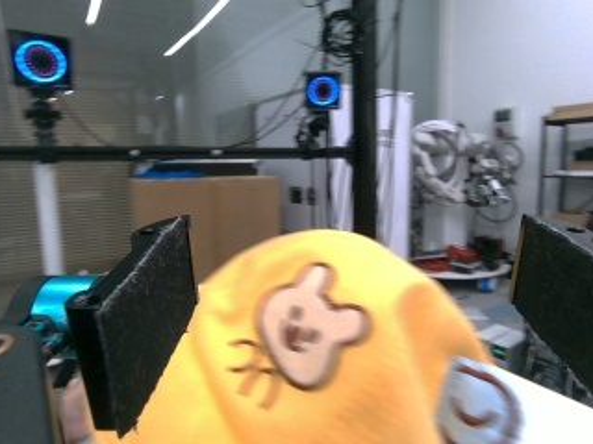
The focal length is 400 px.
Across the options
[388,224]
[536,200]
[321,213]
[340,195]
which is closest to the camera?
[340,195]

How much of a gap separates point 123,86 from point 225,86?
0.649 metres

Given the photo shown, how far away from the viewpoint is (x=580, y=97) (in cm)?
293.0

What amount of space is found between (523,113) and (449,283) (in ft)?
5.170

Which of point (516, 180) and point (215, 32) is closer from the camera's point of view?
point (215, 32)

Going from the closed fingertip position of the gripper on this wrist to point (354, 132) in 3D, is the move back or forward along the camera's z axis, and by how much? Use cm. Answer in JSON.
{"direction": "forward", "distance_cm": 145.0}

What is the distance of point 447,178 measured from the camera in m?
3.084

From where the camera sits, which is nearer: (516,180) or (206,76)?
(206,76)

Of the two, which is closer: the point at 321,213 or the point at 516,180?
the point at 321,213

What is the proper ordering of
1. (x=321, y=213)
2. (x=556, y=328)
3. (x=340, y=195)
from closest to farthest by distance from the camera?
(x=556, y=328), (x=340, y=195), (x=321, y=213)

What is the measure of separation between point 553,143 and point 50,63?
3.430 metres

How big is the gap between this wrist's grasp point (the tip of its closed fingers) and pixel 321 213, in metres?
2.102

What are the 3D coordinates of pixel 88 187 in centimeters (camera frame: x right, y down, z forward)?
(-121.0, -20.0, 237.8)

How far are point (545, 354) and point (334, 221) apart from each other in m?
1.011

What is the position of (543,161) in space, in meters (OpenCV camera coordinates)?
(1.931, -0.471, 3.055)

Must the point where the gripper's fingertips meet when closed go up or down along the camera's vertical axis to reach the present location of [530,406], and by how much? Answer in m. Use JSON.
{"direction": "down", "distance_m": 0.226}

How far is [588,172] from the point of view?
2.704m

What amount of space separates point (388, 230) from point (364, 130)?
1.218 m

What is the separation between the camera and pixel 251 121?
2.893m

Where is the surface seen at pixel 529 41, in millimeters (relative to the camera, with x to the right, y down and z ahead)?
(1901, -1479, 3197)

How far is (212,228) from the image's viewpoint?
1970 mm

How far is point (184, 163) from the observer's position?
2.095 m

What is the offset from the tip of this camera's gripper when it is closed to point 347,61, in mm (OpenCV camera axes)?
(178, -605, 1380)

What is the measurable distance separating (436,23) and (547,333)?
14.269ft

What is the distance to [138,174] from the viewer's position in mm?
2023

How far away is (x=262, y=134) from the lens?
2724 mm

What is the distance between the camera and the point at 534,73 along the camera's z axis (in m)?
3.181
